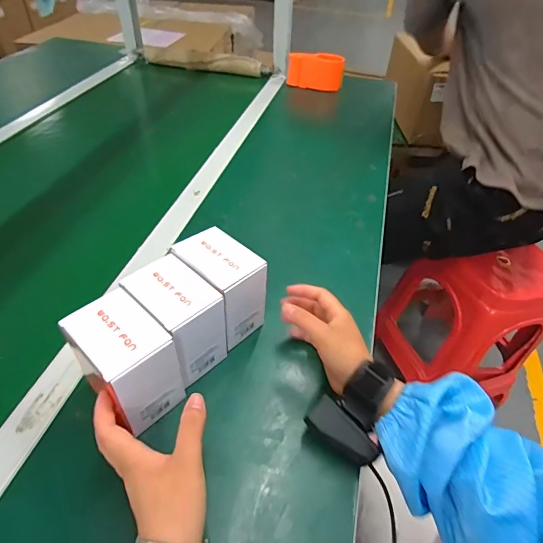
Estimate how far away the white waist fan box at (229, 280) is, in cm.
45.2
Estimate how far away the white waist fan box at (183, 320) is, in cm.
41.8
